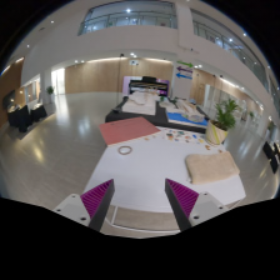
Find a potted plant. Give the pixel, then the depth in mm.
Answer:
[225, 115], 541 mm

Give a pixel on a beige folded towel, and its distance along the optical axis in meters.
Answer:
[211, 166], 0.469 meters

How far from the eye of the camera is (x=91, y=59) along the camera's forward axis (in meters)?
3.981

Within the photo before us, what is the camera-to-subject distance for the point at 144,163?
19.89 inches

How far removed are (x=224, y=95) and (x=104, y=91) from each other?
6.944 metres

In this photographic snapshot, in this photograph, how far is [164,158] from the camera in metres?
0.544

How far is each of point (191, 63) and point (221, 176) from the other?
147.05 inches

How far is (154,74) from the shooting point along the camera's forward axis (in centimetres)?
482.2

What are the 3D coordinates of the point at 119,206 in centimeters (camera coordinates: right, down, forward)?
(-7.2, 23.2, 32.1)

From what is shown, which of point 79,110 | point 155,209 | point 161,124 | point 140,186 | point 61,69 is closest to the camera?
point 155,209

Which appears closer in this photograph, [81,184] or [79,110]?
[81,184]

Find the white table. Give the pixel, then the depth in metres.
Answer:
(150, 169), 0.477 metres

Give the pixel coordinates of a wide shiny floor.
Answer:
(56, 137)

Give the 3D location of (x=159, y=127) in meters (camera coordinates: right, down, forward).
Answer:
(0.143, -0.085, 0.803)

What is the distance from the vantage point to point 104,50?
3.068 metres

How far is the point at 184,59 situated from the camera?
2.620 metres

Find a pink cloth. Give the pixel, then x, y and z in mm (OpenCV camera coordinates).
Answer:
(129, 130), at (-72, -60, 723)

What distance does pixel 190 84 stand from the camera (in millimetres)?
3064

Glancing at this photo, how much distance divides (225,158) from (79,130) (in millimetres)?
2522

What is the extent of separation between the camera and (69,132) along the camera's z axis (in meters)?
2.092

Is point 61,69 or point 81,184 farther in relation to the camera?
point 61,69

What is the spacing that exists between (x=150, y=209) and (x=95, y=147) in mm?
1680
